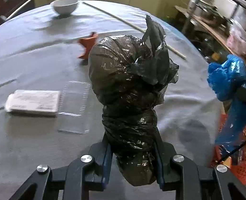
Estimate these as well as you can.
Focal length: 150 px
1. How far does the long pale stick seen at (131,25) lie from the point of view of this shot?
485 mm.
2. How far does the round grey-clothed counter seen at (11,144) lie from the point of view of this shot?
196 mm.
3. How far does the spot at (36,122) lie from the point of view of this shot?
232 mm.
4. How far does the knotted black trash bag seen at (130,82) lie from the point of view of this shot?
92 mm.
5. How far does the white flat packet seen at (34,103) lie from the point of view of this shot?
234 mm.
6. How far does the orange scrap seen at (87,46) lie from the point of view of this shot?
304 mm.
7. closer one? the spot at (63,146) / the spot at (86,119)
The spot at (63,146).
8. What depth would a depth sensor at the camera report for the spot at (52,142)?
218 mm.
